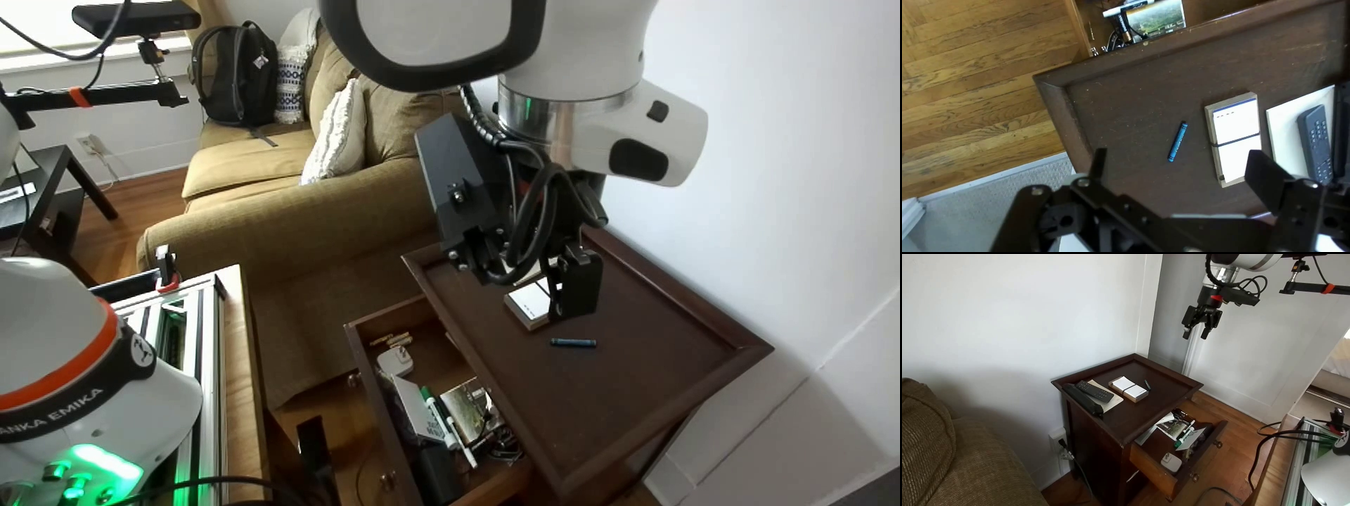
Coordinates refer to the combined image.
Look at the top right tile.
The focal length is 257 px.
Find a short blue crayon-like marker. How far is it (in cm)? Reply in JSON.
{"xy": [1178, 141], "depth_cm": 43.7}
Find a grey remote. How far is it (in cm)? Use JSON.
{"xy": [1317, 143], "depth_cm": 44.4}
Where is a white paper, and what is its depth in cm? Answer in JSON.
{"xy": [1234, 122], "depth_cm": 41.5}
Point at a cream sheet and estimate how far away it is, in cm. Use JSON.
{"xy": [1283, 134], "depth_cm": 45.6}
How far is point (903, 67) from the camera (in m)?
0.97
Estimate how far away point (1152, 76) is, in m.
0.39
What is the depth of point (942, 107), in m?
1.05
